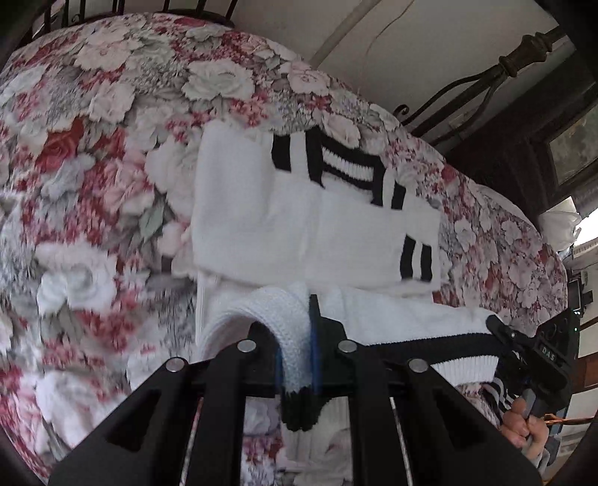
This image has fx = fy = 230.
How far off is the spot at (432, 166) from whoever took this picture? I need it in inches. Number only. 14.9
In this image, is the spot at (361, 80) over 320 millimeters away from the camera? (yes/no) yes
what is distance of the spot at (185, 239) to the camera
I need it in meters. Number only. 0.198
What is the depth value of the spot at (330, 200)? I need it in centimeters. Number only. 28.4
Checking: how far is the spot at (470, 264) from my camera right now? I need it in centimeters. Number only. 41.3
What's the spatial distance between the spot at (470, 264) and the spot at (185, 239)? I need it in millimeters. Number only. 553
